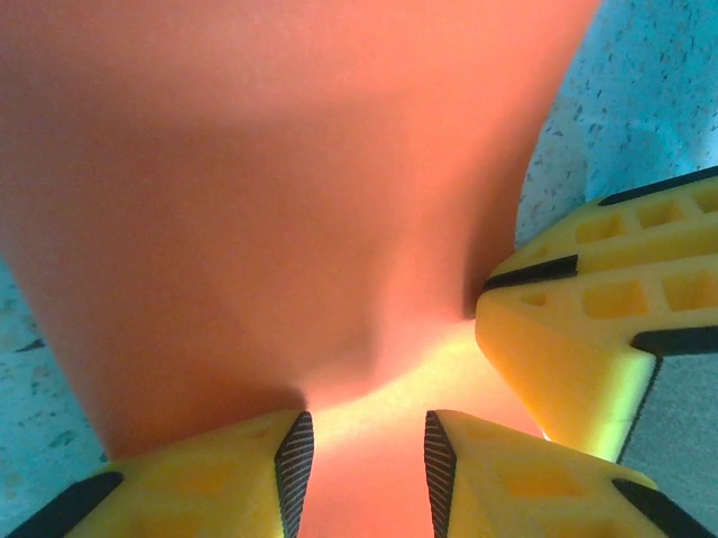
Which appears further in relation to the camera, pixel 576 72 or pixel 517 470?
pixel 576 72

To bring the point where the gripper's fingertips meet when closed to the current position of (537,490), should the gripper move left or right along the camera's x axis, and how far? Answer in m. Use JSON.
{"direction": "right", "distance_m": 0.025}

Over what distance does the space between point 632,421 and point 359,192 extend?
60mm

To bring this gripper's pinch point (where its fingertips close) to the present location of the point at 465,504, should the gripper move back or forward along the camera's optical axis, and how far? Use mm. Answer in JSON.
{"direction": "back", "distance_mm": 27}

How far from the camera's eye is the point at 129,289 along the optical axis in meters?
0.06

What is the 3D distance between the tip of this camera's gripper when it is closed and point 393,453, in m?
0.03

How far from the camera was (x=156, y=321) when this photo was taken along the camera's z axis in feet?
0.22

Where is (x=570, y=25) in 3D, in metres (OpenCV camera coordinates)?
(0.044, -0.050, 0.089)

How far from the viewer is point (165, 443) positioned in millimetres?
77

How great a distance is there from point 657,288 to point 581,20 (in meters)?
0.06

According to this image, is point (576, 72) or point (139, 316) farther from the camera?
point (576, 72)

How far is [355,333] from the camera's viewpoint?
9.1 cm

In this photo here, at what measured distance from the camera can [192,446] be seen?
7.2cm

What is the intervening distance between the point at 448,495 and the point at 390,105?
0.227ft

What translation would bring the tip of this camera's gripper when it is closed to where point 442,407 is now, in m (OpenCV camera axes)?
(0.021, 0.003, 0.024)

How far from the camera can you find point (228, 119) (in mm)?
62

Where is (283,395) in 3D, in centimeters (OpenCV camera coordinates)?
(-1.5, 2.5, 8.7)

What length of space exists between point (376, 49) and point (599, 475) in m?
0.07

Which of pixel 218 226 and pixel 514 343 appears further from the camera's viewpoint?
pixel 514 343

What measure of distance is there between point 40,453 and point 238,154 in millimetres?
55

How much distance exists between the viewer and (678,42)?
0.11 metres

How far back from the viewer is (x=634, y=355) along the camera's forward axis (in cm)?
6.6

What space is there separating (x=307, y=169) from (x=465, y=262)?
0.04 meters

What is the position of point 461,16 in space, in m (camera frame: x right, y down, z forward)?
(0.018, -0.044, 0.076)

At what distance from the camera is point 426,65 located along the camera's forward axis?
0.07 m
